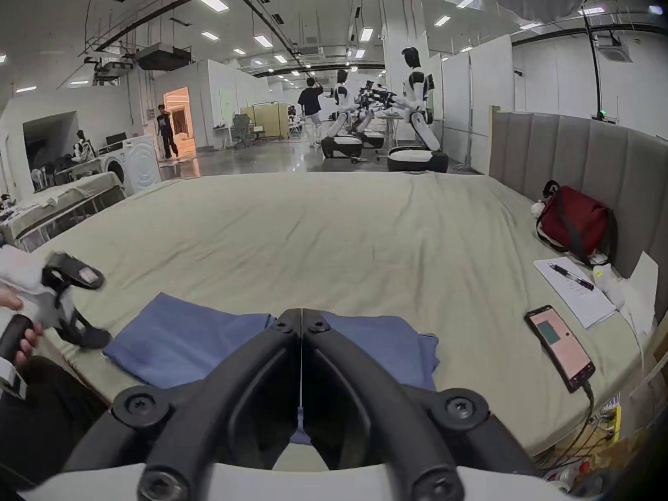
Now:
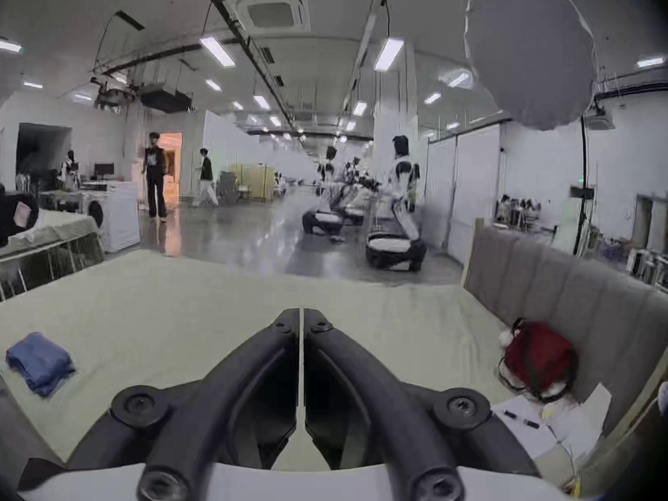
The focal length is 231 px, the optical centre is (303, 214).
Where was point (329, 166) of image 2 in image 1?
[342, 89]
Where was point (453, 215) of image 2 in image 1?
[473, 129]
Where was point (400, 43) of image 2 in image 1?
out of view
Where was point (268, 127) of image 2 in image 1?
[274, 67]
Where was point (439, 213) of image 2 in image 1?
[459, 128]
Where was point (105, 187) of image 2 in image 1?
[121, 145]
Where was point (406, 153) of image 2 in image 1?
[418, 65]
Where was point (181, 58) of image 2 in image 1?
[172, 16]
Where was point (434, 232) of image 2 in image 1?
[455, 147]
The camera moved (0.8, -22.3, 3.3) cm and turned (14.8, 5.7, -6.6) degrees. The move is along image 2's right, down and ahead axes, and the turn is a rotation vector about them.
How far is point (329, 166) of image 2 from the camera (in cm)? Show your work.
In image 1: (342, 89)
Lens distortion: too large to triangulate
Depth by eye ≈ 386.2 cm
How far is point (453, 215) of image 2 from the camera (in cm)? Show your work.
In image 1: (473, 129)
Lens distortion: too large to triangulate
Depth by eye ≈ 291.5 cm
